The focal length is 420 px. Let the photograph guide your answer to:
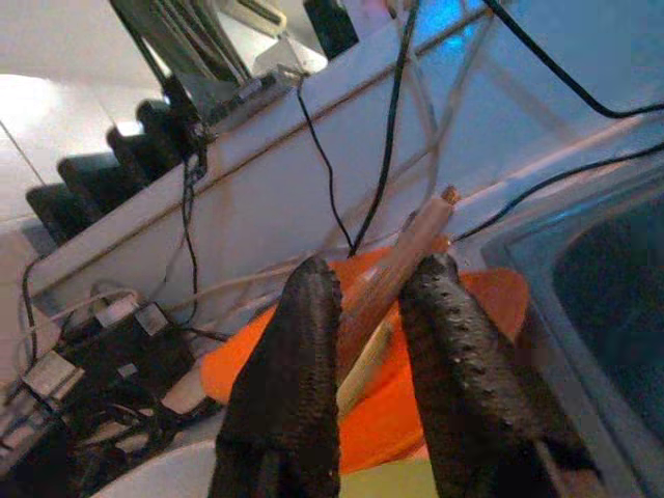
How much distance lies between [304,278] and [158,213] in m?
0.503

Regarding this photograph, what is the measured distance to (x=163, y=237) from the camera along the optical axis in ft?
1.806

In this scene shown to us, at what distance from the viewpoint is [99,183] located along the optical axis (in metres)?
0.614

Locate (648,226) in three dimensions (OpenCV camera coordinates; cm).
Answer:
(25.0, -1.7, 33.2)

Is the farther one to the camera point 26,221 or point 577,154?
point 26,221

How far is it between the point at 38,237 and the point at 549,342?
75.6 cm

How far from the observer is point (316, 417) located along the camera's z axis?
0.197 feet

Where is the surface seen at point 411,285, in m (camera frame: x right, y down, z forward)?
(0.016, 0.008, 0.089)

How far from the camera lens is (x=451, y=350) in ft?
0.217

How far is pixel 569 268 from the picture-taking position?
0.316 m

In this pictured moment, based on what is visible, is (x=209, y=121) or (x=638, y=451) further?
(x=209, y=121)

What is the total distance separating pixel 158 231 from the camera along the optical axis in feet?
1.810

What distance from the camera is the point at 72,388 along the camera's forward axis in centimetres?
48.4

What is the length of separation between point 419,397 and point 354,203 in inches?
15.41

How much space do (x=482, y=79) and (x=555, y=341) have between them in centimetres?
27.5

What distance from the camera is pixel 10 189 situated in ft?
2.244

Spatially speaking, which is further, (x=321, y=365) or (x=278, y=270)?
(x=278, y=270)

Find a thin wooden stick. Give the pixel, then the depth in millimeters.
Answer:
(411, 243), 97 millimeters
